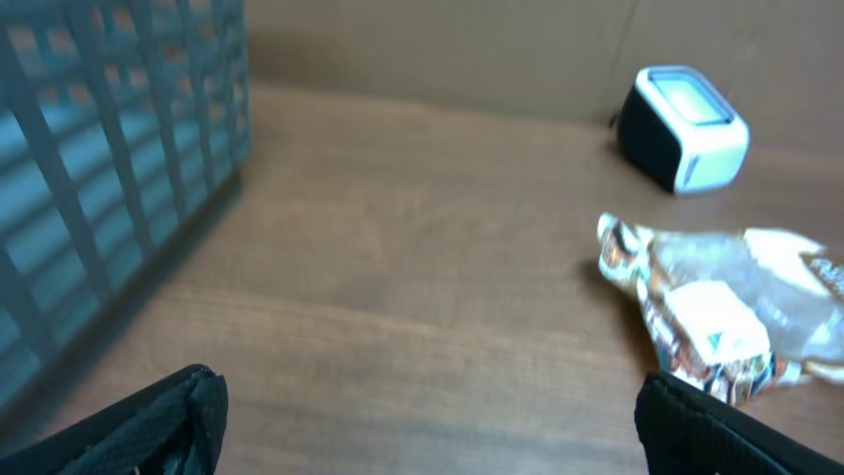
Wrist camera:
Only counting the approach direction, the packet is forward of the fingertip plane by 0.160 m.
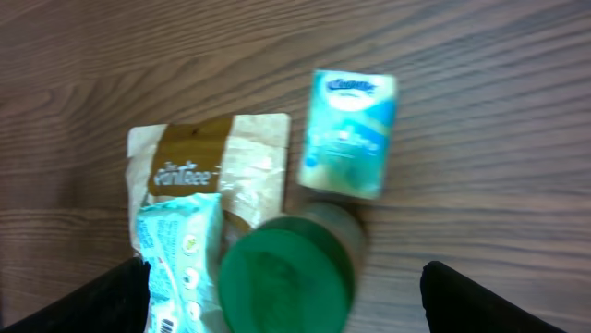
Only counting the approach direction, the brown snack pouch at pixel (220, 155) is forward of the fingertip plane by 0.126 m.
